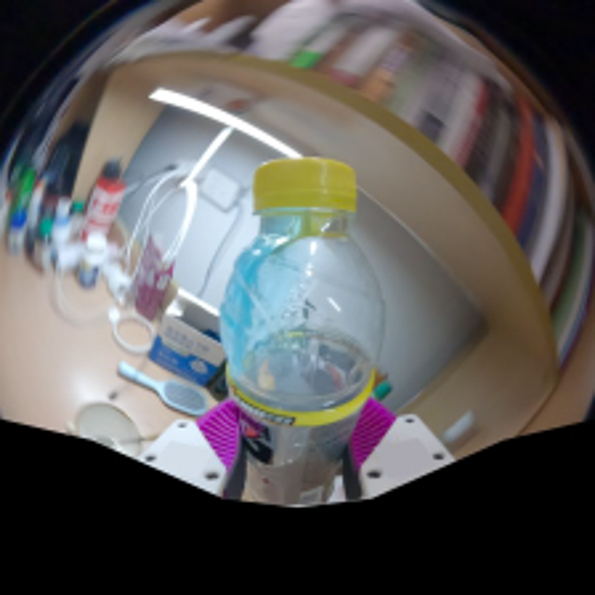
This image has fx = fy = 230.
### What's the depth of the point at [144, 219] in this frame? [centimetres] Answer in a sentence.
The camera sees the point at [144, 219] at a depth of 55.2 centimetres.

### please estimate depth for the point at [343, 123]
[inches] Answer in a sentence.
The z-distance from the camera to the point at [343, 123] is 6.7 inches.

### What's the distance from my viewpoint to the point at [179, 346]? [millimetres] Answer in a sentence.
The point at [179, 346] sits 351 millimetres from the camera.

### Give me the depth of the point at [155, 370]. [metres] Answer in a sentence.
In camera coordinates, the point at [155, 370] has a depth of 0.355 metres.

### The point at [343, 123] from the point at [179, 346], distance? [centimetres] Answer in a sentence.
A string stretched from the point at [343, 123] to the point at [179, 346] would measure 39.4 centimetres.

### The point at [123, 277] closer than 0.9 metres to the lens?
Yep.

